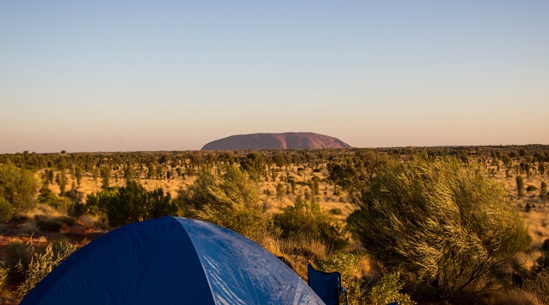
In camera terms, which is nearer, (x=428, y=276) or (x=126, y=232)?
(x=126, y=232)

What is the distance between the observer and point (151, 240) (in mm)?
4929

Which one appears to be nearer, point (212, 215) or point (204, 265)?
point (204, 265)

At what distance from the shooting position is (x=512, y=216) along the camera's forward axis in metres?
10.3

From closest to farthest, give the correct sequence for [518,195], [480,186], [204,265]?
[204,265] → [480,186] → [518,195]

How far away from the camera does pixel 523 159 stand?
66.9 meters

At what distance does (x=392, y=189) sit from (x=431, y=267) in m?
1.91

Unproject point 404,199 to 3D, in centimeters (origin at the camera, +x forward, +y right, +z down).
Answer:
(1052, 292, 106)

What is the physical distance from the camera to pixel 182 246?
15.6 feet

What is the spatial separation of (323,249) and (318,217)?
2269 millimetres

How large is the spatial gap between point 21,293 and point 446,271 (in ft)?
30.8

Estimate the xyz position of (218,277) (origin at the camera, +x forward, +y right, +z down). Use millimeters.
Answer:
(4607, -539, 1219)

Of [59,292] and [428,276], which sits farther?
[428,276]

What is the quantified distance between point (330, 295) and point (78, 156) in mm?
80214

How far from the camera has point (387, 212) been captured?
10.6 m

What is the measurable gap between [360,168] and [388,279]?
28.1m

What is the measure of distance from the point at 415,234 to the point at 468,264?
1687 mm

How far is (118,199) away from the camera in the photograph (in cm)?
1819

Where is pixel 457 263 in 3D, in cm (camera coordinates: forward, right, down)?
(1070, 421, 255)

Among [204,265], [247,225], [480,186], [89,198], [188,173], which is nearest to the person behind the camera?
[204,265]

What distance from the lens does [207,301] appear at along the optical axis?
4.37 m

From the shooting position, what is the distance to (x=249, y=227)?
14.8 meters

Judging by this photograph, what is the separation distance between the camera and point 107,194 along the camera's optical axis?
2304cm
